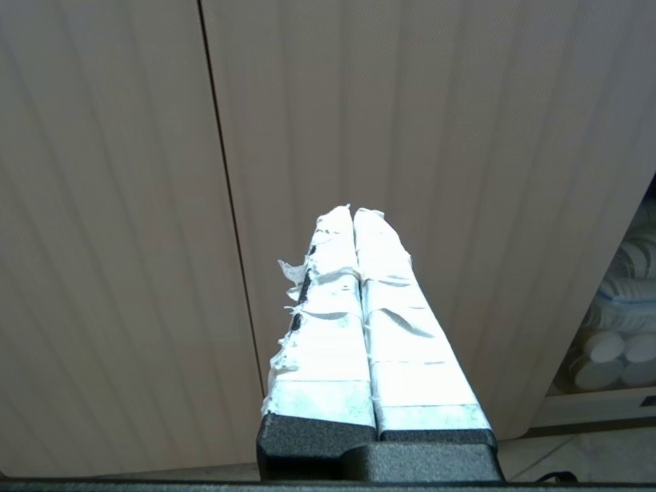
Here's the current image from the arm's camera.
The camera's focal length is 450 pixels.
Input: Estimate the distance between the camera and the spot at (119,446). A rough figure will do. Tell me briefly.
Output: Approximately 25 inches.
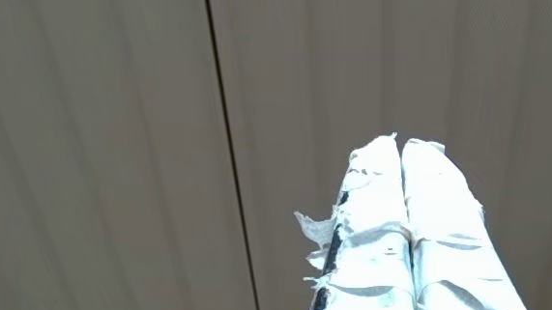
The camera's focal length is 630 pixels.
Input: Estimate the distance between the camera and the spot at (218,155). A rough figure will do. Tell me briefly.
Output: Approximately 17 inches.
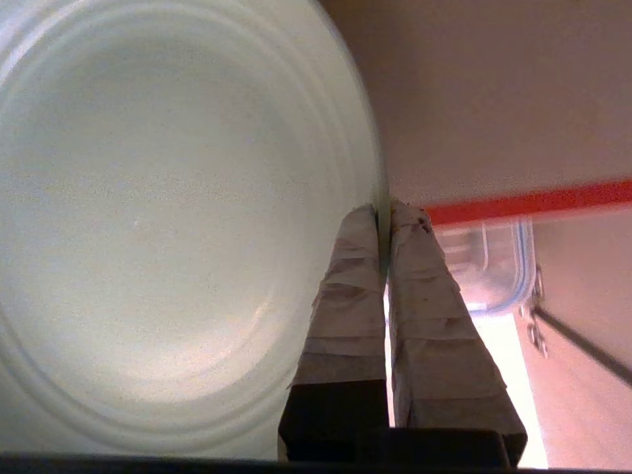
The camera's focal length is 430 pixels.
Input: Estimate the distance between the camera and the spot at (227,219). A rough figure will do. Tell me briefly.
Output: Approximately 7 inches.
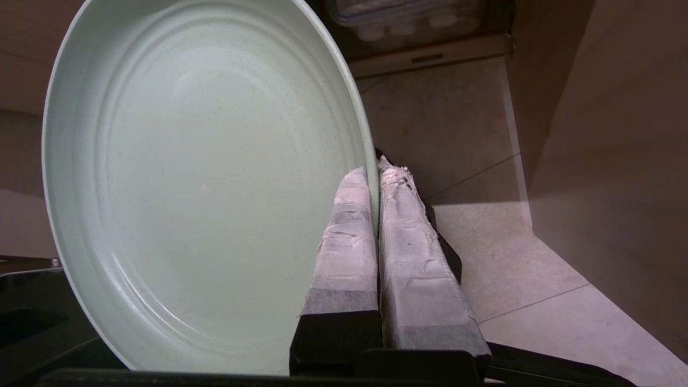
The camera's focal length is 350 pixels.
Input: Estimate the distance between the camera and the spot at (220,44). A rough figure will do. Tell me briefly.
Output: Approximately 7 inches.
